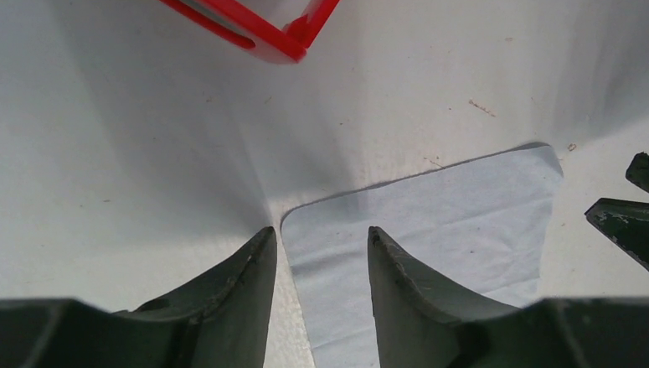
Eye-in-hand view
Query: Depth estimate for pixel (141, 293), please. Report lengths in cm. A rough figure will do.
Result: About 15 cm.
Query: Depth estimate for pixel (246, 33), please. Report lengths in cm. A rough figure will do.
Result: About 8 cm.
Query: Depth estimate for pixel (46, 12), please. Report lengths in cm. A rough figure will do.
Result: About 10 cm.
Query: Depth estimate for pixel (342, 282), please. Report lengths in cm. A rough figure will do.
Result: About 17 cm.
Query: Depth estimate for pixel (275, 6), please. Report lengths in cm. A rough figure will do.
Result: About 11 cm.
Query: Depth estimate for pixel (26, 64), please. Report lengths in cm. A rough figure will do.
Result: About 11 cm.
